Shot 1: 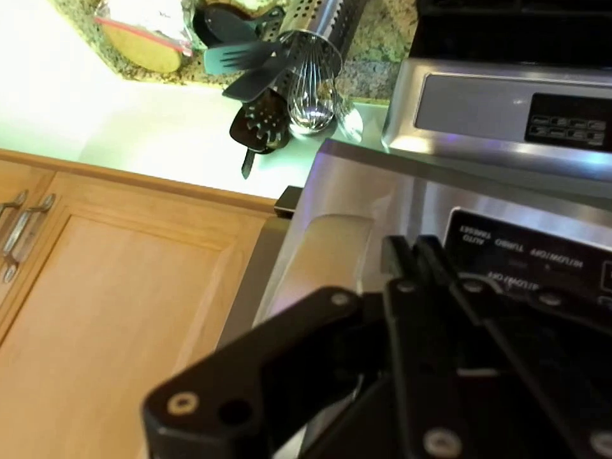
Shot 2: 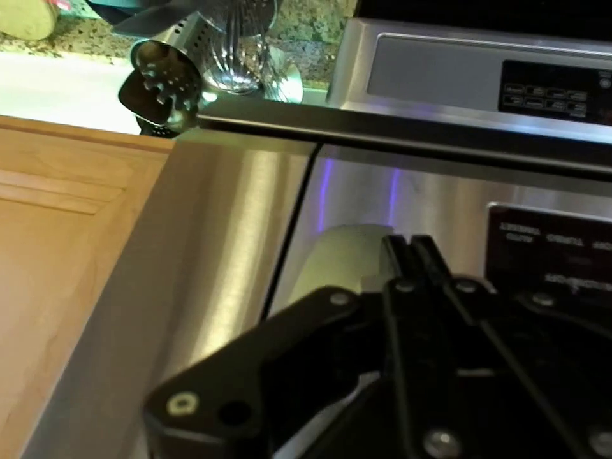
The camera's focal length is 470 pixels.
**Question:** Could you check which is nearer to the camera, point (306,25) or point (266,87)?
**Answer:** point (266,87)

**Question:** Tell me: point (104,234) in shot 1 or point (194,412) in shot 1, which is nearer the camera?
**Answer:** point (194,412) in shot 1

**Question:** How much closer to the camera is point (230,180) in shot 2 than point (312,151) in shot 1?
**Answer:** 713 mm

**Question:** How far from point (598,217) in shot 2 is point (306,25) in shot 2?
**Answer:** about 727 mm

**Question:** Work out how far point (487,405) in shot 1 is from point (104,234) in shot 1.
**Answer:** about 614 mm

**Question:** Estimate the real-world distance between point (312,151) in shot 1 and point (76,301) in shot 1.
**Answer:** about 534 mm

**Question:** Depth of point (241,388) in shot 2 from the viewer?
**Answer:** about 90 mm

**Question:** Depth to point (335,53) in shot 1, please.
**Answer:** about 807 mm

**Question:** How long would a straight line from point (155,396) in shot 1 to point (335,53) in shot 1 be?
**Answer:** about 797 mm

